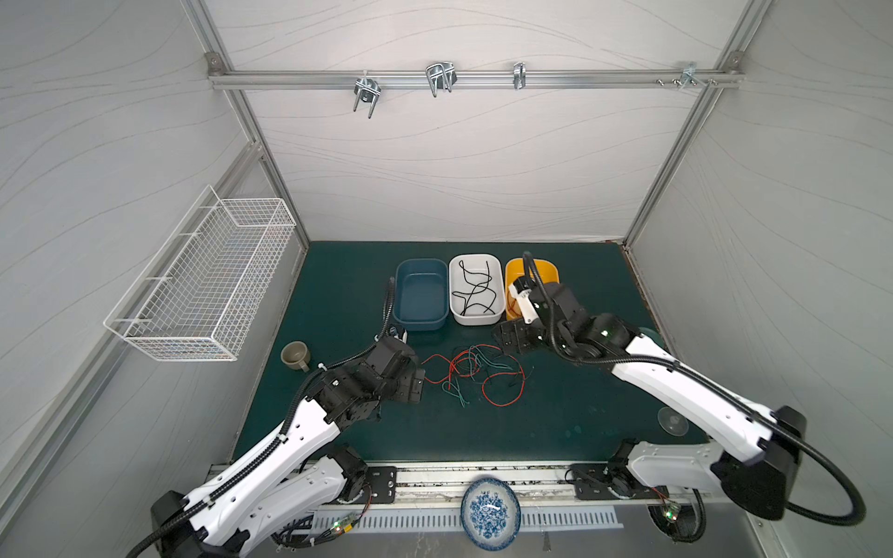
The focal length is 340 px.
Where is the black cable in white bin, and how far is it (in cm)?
(484, 287), 109.4 cm
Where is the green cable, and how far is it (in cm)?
(453, 390), 88.5 cm
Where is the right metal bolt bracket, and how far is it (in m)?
(688, 76), 0.781 m
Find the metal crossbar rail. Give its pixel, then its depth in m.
(425, 79), 0.684 m
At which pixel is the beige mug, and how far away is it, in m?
(295, 355), 0.930 m
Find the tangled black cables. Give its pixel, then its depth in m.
(448, 408), 0.862 m
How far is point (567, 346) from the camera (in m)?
0.55
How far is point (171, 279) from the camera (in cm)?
63.3
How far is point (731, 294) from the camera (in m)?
0.82
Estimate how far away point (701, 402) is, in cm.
44.2
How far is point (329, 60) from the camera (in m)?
0.81
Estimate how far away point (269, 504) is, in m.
0.52
